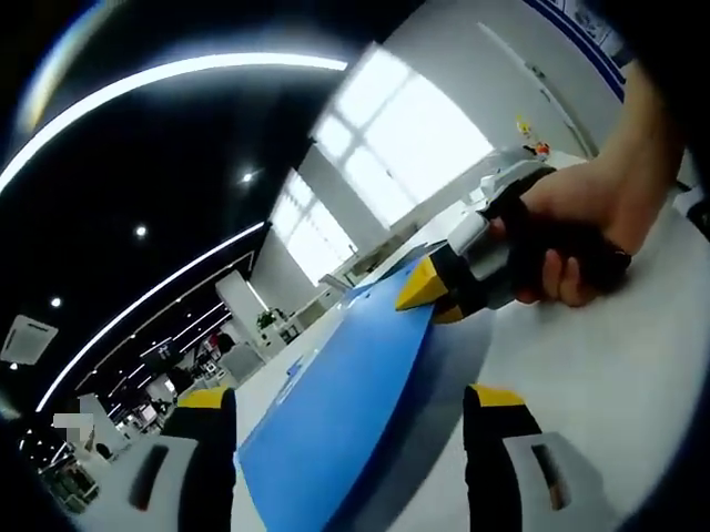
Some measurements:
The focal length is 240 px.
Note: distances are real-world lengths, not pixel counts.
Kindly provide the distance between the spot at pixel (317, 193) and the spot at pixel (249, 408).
Estimated: 3.43m.

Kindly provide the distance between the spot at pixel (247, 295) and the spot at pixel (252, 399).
Estimated: 5.98m.

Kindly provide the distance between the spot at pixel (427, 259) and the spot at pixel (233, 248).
Estimated: 5.60m.

